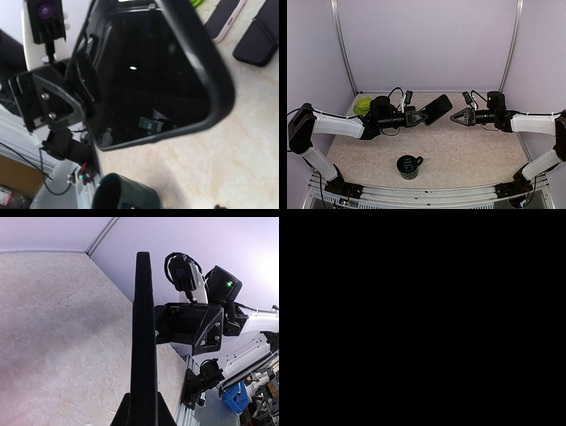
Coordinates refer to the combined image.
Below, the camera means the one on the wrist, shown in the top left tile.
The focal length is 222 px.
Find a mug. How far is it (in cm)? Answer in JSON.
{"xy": [124, 193], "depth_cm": 30.5}
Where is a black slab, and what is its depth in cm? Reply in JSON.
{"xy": [259, 34], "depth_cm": 33.0}
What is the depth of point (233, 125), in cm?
31.4
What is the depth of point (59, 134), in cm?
57.9
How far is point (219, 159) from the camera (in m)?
0.306
